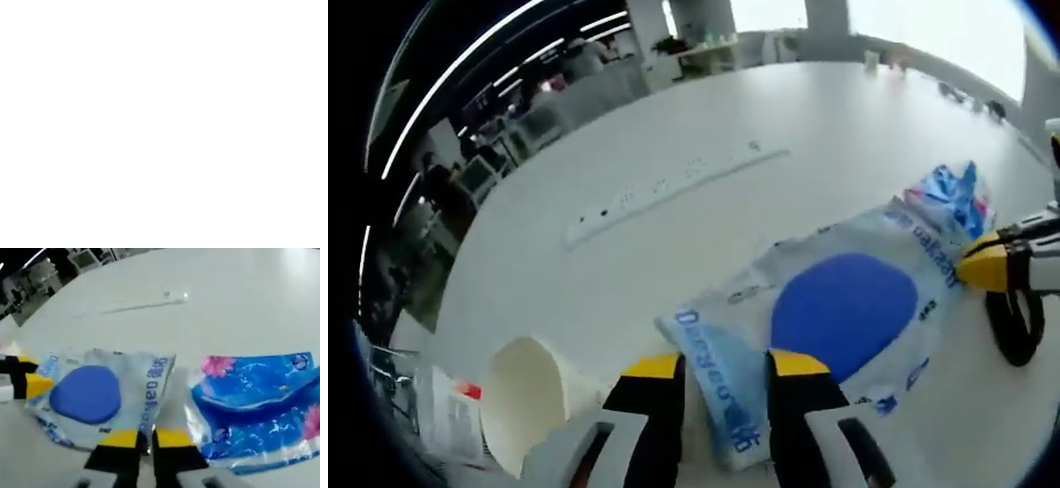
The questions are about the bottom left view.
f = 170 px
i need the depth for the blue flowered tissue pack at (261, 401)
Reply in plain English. The blue flowered tissue pack at (261, 401) lies at roughly 10cm from the camera.
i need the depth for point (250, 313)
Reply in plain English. Point (250, 313) lies at roughly 21cm from the camera.
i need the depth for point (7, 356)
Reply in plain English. Point (7, 356) lies at roughly 17cm from the camera.
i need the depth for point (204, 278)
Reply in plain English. Point (204, 278) lies at roughly 32cm from the camera.
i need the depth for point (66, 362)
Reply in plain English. Point (66, 362) lies at roughly 23cm from the camera.
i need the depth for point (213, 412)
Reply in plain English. Point (213, 412) lies at roughly 12cm from the camera.
